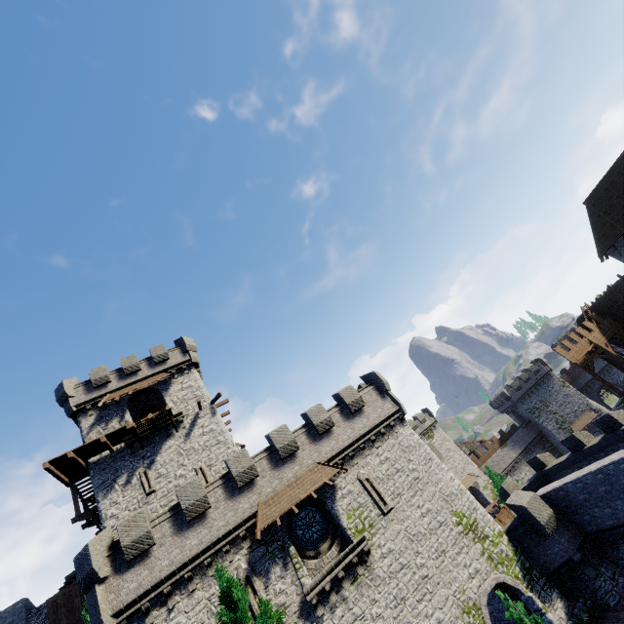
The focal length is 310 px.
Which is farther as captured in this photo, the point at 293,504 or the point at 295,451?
the point at 295,451

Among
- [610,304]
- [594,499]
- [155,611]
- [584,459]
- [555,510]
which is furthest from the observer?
[610,304]

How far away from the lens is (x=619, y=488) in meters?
16.2

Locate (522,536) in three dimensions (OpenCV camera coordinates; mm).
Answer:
(12732, 13618, 18906)

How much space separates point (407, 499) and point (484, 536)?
4792 millimetres

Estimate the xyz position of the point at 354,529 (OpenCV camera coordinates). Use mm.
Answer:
(2468, 12681, 18156)

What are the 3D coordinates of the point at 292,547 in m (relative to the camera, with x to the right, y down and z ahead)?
(-1.04, 12.89, 17.08)

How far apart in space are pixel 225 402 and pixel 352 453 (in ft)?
45.3

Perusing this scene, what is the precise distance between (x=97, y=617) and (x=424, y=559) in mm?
16488

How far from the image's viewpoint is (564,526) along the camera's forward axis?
18656mm

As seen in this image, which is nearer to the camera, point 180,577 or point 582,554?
point 180,577

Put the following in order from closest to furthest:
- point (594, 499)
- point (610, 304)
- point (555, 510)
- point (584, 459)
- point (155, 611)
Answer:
point (155, 611) < point (594, 499) < point (555, 510) < point (584, 459) < point (610, 304)

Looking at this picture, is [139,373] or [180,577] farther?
[139,373]

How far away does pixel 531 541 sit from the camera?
61.2 feet

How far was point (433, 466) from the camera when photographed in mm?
21438

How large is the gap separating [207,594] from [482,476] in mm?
53575

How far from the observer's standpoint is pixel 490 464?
56969 millimetres

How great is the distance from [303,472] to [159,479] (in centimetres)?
1183

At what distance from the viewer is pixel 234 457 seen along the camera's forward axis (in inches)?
757

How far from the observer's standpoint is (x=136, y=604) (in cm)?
1470

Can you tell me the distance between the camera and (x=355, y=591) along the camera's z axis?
53.4 ft

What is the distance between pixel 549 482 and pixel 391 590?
51.5 ft

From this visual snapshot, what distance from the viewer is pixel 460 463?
5488cm
